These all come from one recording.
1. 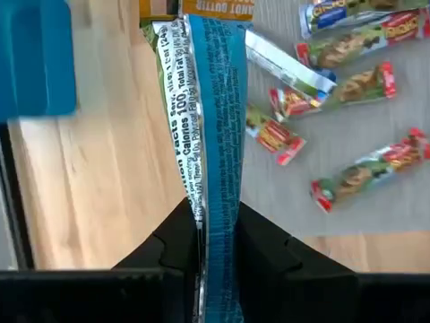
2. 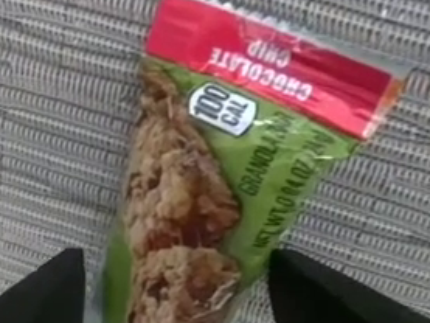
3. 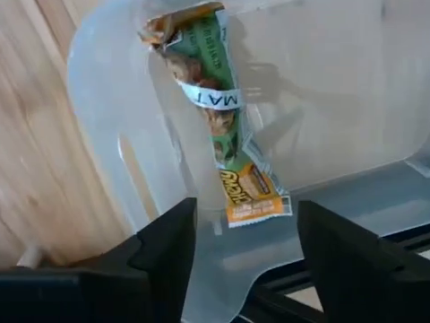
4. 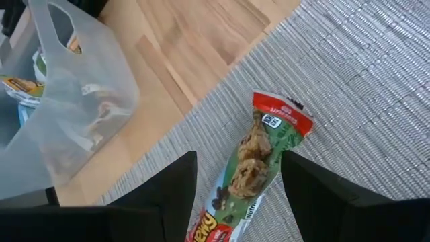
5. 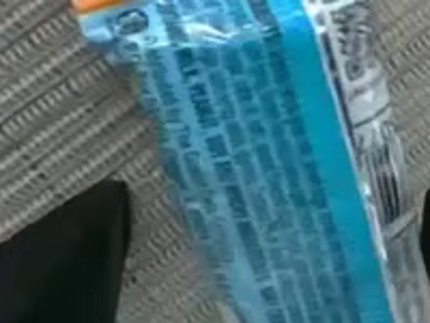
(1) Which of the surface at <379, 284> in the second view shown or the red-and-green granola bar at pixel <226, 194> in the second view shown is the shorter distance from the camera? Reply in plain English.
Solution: The red-and-green granola bar at pixel <226, 194> in the second view shown, by the look of it.
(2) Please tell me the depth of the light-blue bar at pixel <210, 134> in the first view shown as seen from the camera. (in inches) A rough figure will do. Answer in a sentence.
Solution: Its depth is about 3in.
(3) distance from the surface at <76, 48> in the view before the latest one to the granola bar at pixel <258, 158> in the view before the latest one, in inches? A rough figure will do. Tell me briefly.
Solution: 7in or so.
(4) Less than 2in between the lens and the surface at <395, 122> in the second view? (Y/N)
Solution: N
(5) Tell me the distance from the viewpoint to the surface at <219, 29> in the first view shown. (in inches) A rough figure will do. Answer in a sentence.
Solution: I'd say 3in.
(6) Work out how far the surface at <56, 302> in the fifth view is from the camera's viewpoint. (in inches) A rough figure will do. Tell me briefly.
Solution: Roughly 3in from the viewpoint.
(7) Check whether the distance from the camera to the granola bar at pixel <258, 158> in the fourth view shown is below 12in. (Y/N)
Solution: Y
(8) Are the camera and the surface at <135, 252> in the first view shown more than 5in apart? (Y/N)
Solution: N
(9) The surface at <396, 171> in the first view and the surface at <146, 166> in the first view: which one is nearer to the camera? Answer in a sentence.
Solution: I'd say the surface at <396, 171> in the first view.
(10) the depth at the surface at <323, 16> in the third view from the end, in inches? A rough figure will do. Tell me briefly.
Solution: About 6in.
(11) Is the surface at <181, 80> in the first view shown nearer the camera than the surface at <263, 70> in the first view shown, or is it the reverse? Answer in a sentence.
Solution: It looks like the surface at <181, 80> in the first view shown is nearer.
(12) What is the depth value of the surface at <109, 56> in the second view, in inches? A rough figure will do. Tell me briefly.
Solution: Estimated at 4in.
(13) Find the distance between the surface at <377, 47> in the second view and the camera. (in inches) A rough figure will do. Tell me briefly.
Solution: 4in or so.
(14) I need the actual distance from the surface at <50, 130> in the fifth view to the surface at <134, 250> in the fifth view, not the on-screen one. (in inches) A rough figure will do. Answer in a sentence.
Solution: That's roughly 1in.
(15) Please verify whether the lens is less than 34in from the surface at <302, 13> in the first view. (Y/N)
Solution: Y
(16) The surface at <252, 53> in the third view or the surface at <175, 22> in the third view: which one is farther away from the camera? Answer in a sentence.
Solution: The surface at <252, 53> in the third view is farther.
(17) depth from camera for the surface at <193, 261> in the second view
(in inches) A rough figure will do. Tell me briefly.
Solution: Looks like 4in.
